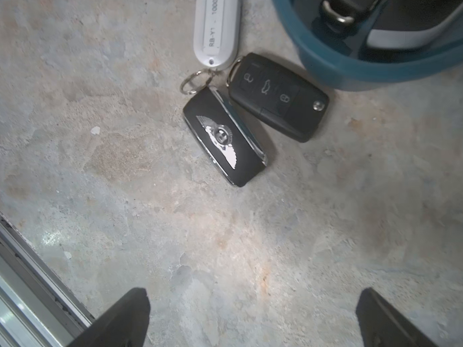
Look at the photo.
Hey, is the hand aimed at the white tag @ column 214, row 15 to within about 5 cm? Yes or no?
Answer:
no
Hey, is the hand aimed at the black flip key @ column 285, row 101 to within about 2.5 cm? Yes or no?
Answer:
no
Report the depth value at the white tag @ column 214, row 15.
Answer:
15.8 cm
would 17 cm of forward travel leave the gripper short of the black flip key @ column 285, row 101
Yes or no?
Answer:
no
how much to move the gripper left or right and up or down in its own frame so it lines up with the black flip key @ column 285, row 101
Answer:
right: 2.1 cm / up: 5.8 cm
